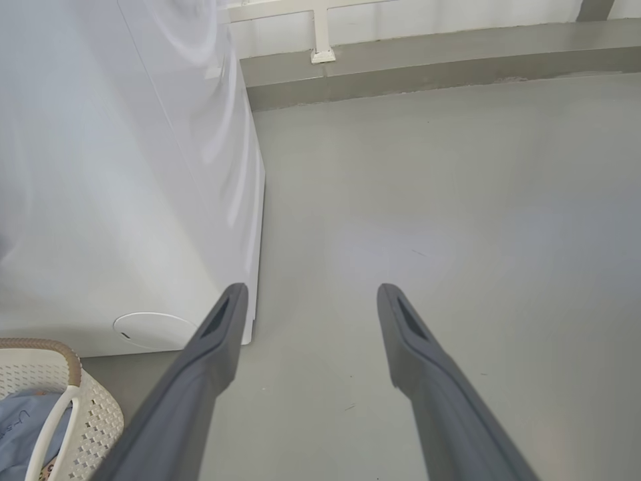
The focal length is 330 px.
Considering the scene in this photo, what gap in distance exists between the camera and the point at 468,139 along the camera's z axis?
74.7 centimetres

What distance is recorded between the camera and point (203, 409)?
65mm

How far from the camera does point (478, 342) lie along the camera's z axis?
443 millimetres

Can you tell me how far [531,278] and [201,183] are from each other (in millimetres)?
479

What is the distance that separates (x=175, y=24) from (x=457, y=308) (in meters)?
0.476

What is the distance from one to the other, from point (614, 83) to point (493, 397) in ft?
3.066

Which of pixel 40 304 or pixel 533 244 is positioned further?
pixel 533 244

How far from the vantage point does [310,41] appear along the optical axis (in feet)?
3.076

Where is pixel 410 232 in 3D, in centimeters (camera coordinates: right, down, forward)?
(15.6, -1.3, 58.1)

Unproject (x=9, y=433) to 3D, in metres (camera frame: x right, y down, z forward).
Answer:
(-0.366, 0.228, 0.350)

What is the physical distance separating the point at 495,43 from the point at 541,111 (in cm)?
29.3

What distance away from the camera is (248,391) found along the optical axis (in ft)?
1.383

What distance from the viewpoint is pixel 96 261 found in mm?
293

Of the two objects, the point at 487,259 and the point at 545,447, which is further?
the point at 487,259

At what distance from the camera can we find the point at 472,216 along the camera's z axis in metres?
0.594

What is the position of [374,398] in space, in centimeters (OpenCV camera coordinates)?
(6.6, 19.3, 40.6)

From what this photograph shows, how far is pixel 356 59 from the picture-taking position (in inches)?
36.87

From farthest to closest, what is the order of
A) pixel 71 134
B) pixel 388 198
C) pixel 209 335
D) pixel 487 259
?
pixel 388 198 > pixel 487 259 > pixel 71 134 > pixel 209 335

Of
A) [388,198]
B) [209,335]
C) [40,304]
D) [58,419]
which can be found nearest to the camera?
[209,335]

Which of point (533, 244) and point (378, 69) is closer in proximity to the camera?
point (533, 244)

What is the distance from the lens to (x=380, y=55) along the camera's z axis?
3.109ft

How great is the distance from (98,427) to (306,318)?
28.1 centimetres

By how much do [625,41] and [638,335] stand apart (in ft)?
2.994
